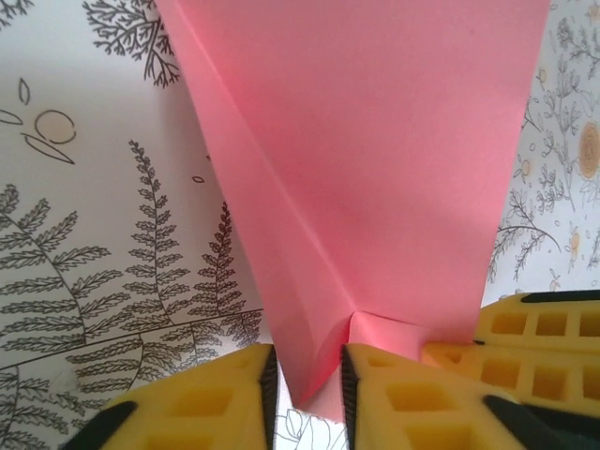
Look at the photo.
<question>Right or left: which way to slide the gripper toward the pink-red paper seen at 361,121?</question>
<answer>right</answer>
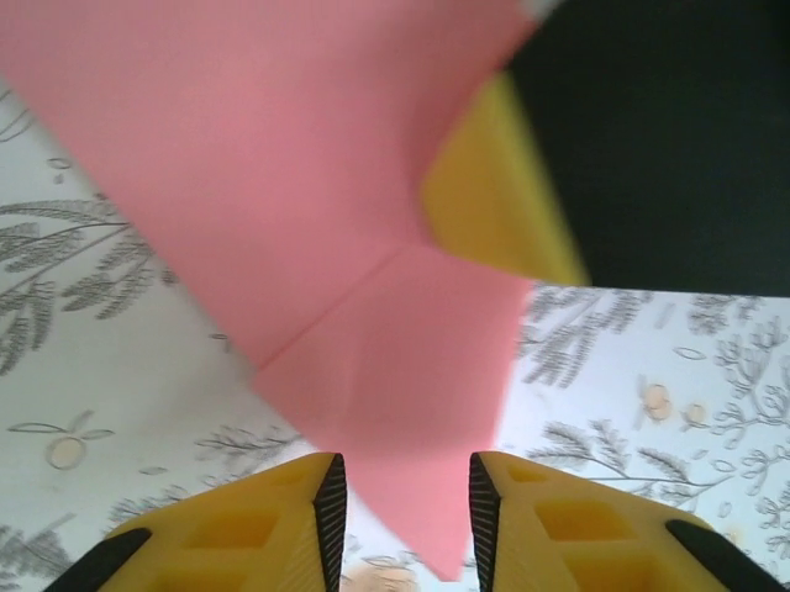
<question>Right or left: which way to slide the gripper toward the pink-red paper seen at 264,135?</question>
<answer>left</answer>
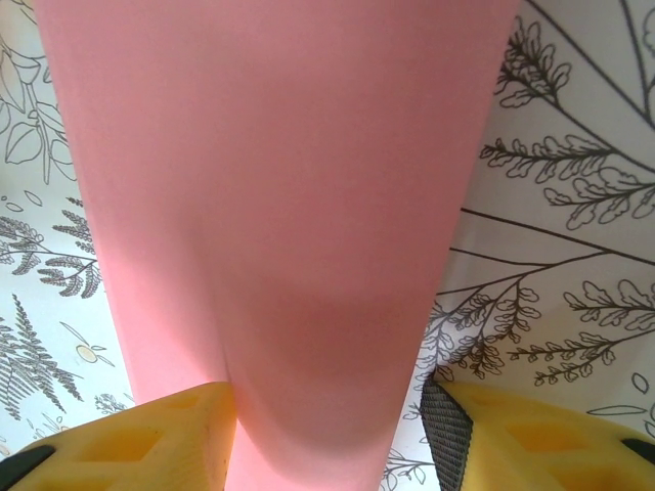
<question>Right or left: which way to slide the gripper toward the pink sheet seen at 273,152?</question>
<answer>left</answer>
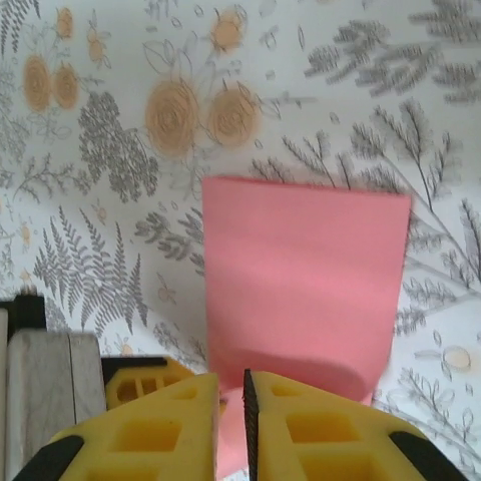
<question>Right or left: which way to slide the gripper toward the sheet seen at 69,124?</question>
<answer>left</answer>
